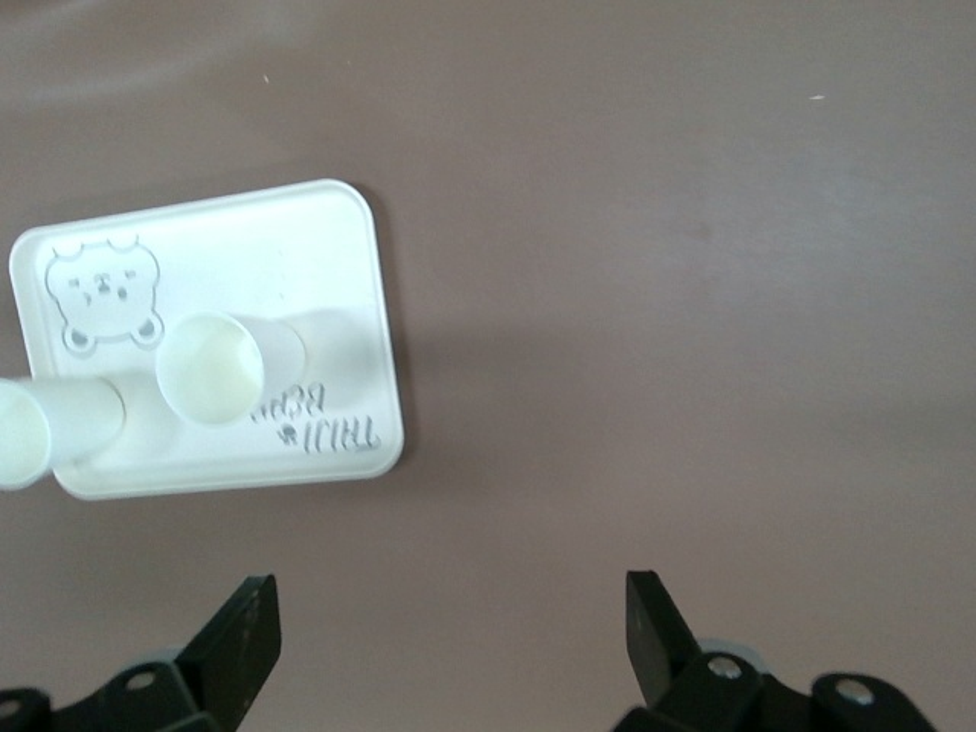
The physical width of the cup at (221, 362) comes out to 3.8 inches.
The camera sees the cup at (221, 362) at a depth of 16.3 inches.
